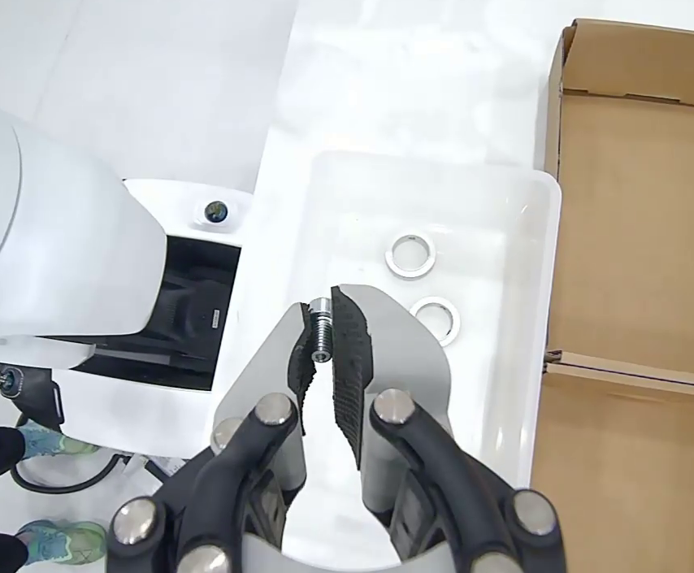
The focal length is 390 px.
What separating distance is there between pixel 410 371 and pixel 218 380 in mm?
333

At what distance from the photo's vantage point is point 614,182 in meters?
0.382

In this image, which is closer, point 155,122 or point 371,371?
point 371,371

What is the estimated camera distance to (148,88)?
1.298 metres

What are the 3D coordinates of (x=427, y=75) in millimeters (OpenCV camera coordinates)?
(85, -232, 439)

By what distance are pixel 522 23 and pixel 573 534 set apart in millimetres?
523

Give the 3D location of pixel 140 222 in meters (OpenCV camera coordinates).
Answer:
(-0.221, -0.067, 0.424)

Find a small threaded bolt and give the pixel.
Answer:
(318, 323)

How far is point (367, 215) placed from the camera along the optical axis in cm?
41.0

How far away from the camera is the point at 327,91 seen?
45.2 centimetres

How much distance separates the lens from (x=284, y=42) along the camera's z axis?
48.99 inches

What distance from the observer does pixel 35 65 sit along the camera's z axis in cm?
142.4

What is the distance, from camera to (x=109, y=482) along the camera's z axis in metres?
0.995

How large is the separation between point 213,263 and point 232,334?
0.473 meters

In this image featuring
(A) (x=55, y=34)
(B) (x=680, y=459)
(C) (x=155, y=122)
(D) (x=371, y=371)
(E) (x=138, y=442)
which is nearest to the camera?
(D) (x=371, y=371)

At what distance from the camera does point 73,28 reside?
4.698 ft

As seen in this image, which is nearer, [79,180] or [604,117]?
[79,180]

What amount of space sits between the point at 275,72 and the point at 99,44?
68.5cm
